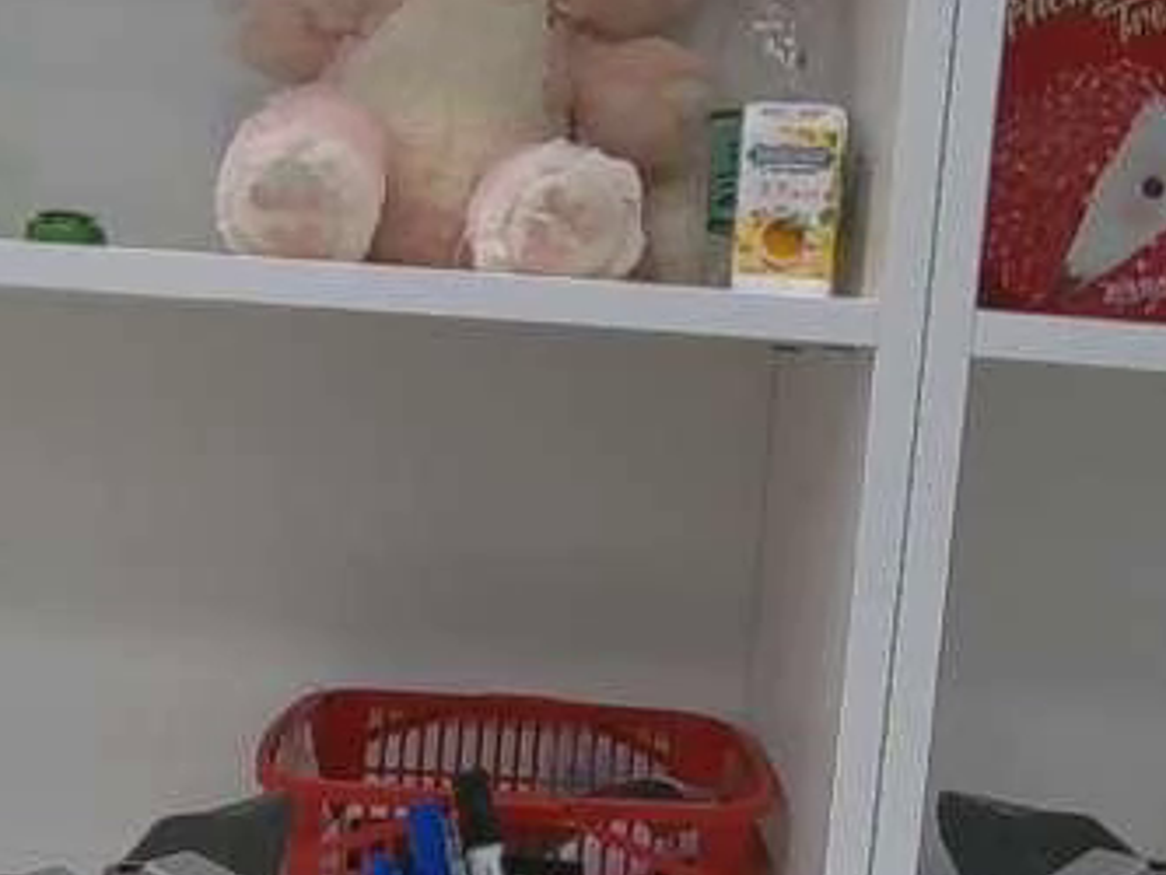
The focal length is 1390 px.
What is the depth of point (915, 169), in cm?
53.3
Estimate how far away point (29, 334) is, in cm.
77.3
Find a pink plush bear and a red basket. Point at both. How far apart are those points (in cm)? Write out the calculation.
Pink plush bear: pixel (491, 96), depth ≈ 63.8 cm
Red basket: pixel (632, 813), depth ≈ 61.0 cm
Gap in the image plane ≈ 33.1 cm
Depth gap = 63.8 − 61.0 = 2.8 cm
Total distance = √(gap in the image plane² + depth gap²) = √(33.1² + 2.8²) = 33.2 cm
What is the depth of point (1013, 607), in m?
0.79
